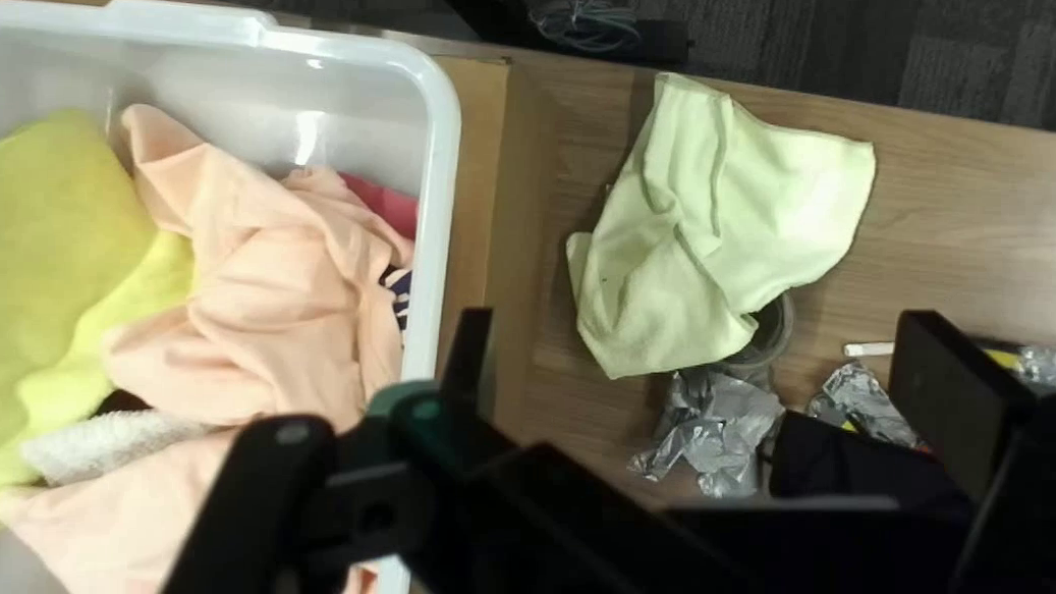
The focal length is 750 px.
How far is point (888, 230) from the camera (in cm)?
66.1
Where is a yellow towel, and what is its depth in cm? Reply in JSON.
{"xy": [24, 238], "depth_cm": 38.7}
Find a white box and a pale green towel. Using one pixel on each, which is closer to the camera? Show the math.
White box: pixel (443, 167), depth ≈ 33.7 cm
Pale green towel: pixel (726, 208), depth ≈ 67.0 cm
Comparison: 33.7 < 67.0
Closer to the camera: white box
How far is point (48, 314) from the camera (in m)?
0.397
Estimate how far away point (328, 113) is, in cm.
43.7
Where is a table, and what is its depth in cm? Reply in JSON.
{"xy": [981, 218], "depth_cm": 65.1}
